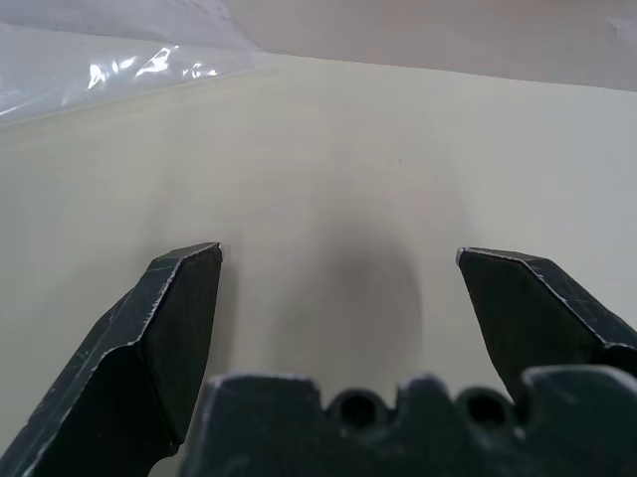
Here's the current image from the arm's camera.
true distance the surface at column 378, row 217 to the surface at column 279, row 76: 63 millimeters
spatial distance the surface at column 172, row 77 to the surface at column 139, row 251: 63 millimeters
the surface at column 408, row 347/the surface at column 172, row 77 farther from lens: the surface at column 172, row 77
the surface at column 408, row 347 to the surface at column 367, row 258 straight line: 27 millimeters
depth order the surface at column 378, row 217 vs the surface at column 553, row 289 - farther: the surface at column 378, row 217
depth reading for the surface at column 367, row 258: 115 millimeters
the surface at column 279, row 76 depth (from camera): 139 millimeters
